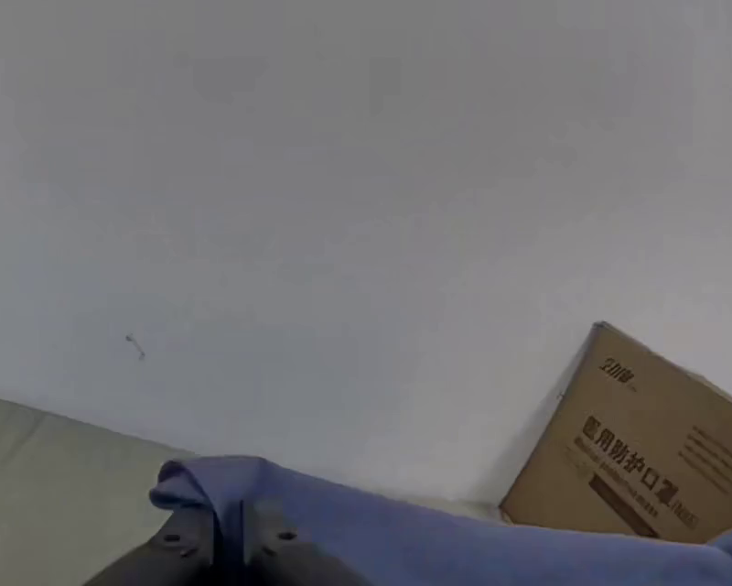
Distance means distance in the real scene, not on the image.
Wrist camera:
Going straight from the point at (11, 537) to the point at (9, 233) covers 47 centimeters.
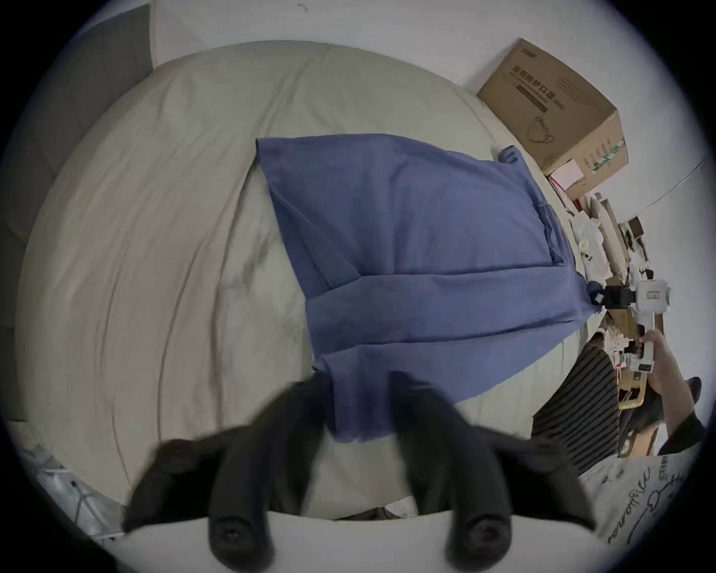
Going straight from the point at (173, 333) to the point at (488, 303) covers 27 centimeters.
